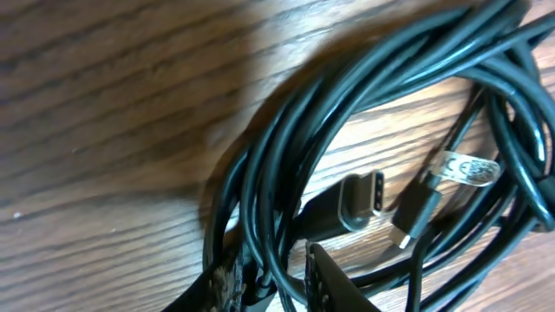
From the camera, how far is the silvery label? I need it in centimeters. A rough figure will do. Digits only. -> 10
Edge to edge, how wide is the silvery label? I need it in centimeters. A rough figure will do. Digits only. -> 1
